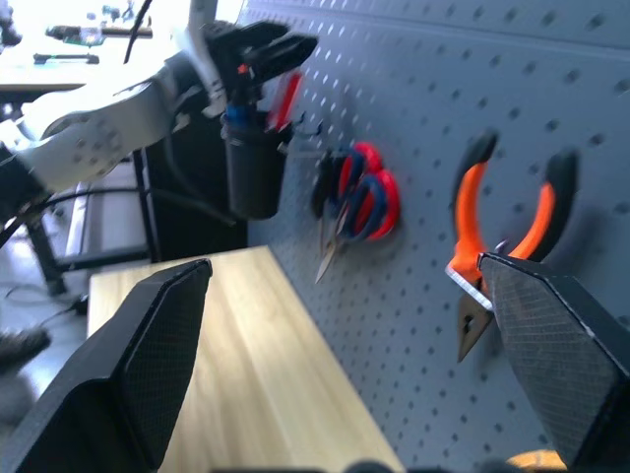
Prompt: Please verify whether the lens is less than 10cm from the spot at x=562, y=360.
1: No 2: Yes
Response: 2

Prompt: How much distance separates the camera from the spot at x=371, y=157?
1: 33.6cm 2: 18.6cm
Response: 1

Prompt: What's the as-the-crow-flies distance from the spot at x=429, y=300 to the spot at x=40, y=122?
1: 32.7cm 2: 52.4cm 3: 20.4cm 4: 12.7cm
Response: 1

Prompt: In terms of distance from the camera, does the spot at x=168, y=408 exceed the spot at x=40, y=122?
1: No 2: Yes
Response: 1

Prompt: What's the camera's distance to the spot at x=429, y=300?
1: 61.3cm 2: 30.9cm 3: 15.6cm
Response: 2

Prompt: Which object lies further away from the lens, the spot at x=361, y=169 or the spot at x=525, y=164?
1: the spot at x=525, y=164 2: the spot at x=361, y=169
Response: 2

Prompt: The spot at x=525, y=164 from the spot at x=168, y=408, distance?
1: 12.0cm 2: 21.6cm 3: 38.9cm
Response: 2

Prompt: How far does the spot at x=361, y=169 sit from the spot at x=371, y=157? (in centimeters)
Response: 1.4cm

